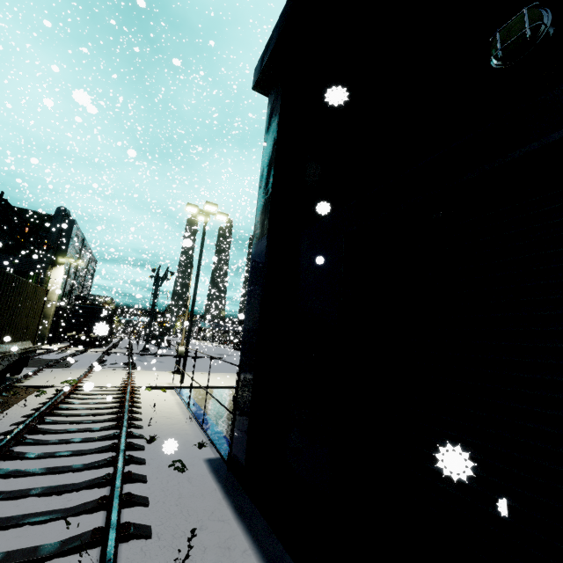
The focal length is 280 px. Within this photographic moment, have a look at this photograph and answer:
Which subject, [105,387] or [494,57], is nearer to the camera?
[494,57]

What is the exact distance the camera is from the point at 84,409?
8.97m

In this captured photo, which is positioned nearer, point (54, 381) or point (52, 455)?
point (52, 455)

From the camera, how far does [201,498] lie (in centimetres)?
483

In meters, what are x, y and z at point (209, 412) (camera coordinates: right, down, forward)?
(-2.60, 4.74, 10.22)

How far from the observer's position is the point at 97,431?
7.21 meters

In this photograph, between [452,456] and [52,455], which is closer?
[452,456]

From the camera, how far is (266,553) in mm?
3697

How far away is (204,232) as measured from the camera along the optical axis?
54.1 feet

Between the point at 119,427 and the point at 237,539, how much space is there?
511 centimetres

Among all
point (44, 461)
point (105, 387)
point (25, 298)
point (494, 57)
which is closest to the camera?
point (494, 57)

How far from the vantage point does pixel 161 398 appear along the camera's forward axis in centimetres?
1191

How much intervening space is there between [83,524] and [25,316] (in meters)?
11.1

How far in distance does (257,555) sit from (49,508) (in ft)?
10.1

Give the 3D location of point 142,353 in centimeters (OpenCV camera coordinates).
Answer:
(-1563, 809, 3177)

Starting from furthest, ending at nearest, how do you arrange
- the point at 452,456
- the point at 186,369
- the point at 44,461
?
the point at 186,369
the point at 44,461
the point at 452,456

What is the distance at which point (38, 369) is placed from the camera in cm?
1465

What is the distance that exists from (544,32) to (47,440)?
1023 cm

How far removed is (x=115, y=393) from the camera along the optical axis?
11.3 m

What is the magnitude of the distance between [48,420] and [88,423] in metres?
0.91

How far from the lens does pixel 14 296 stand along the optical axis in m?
10.1

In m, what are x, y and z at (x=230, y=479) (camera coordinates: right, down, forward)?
(-1.00, 3.91, 5.54)

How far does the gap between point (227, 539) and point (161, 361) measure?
87.6 ft
